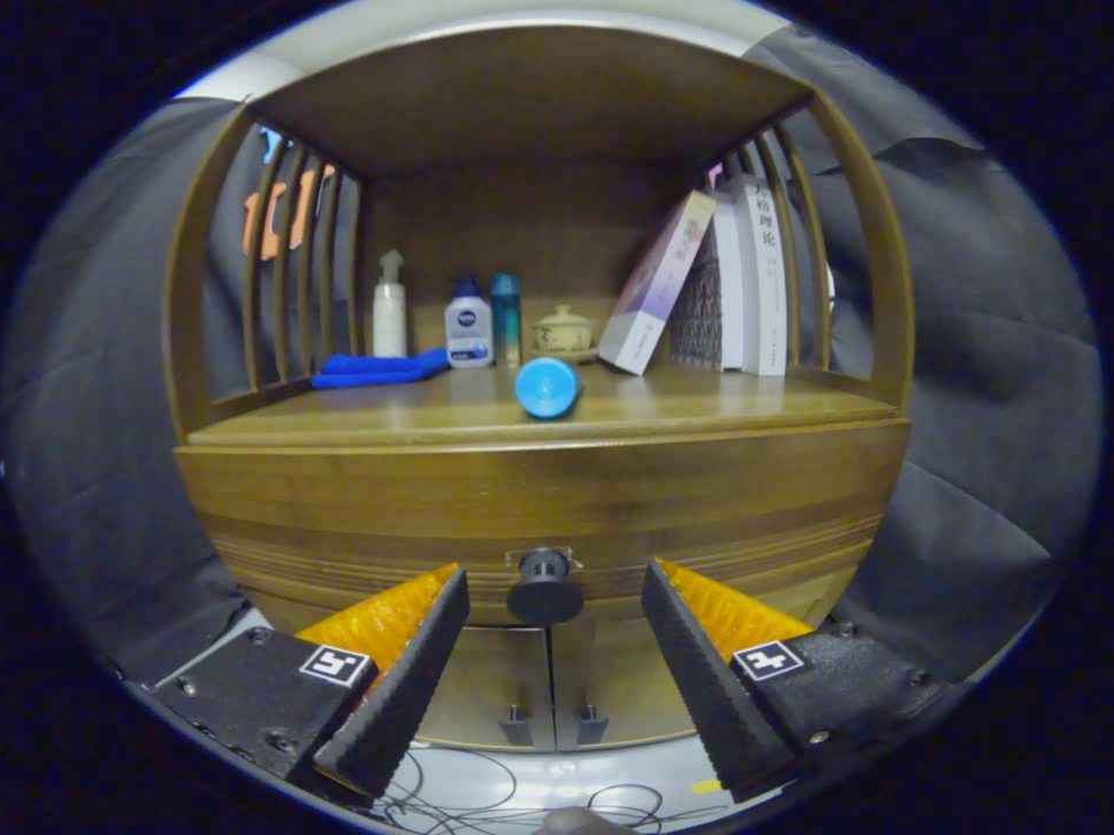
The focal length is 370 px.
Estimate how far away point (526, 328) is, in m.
0.499
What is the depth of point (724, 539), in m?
0.194
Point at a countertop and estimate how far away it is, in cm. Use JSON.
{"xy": [730, 408], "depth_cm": 20.6}
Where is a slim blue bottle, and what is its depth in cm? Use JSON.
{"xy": [505, 318], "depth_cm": 47.2}
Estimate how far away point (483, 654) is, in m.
0.216
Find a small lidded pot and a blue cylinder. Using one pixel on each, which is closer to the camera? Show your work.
Small lidded pot: pixel (564, 331), depth ≈ 42.5 cm
Blue cylinder: pixel (547, 386), depth ≈ 18.9 cm
Compare the depths: 18.9 < 42.5
Closer to the camera: blue cylinder
